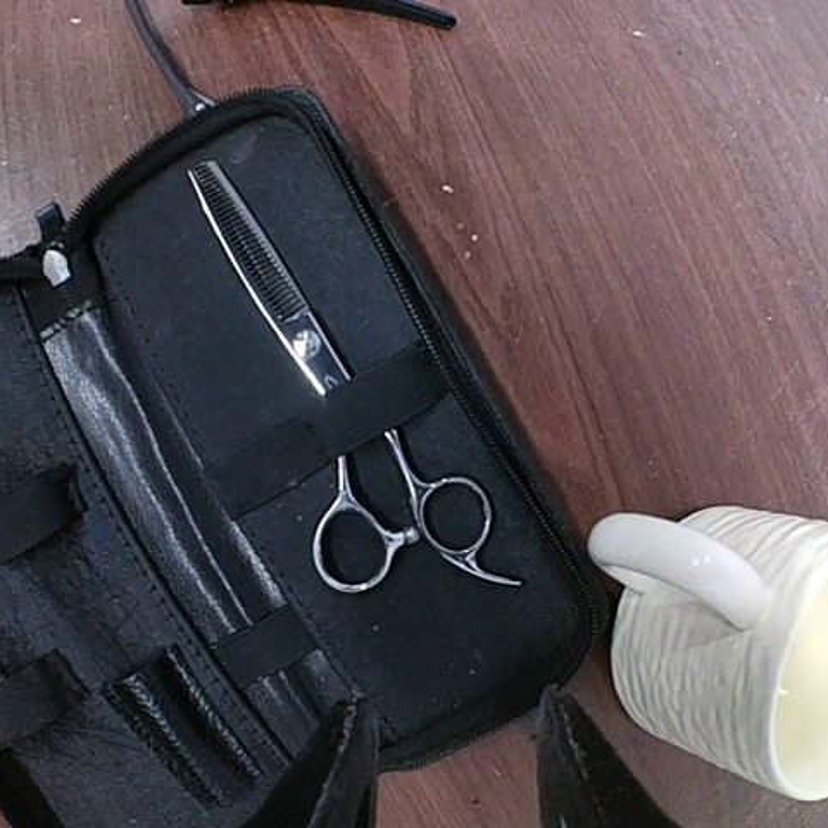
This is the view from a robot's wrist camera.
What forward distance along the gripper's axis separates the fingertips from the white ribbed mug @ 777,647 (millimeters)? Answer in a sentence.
The fingertips would draw even with the white ribbed mug @ 777,647 after a forward move of 35 mm.
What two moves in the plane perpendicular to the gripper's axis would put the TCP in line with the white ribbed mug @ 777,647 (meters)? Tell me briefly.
Shift 0.089 m to the right and 0.027 m down.
